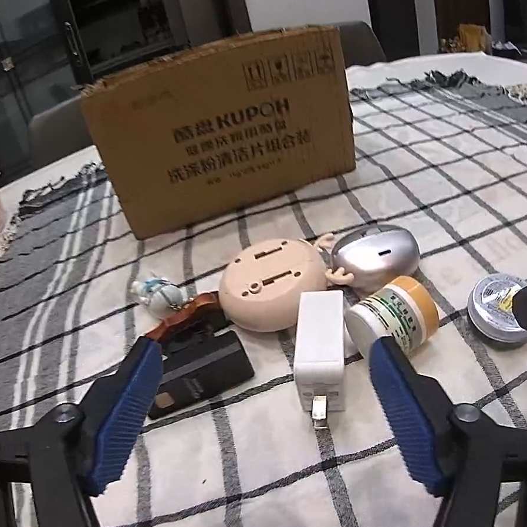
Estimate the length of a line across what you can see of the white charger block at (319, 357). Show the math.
True size ≈ 2.2 cm
Opposite edges: (294, 357), (343, 357)
Size in the image = 343 − 294 = 49 px
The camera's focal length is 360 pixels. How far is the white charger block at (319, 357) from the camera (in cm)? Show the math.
Distance = focal length × true size / size in the image = 360 × 2.2 / 49 = 16.2 cm
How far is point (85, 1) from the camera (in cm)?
252.5
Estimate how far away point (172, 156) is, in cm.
29.4
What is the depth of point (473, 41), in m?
2.039
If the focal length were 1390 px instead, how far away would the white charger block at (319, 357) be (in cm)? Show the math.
Distance = focal length × true size / size in the image = 1390 × 2.2 / 49 = 62.4 cm
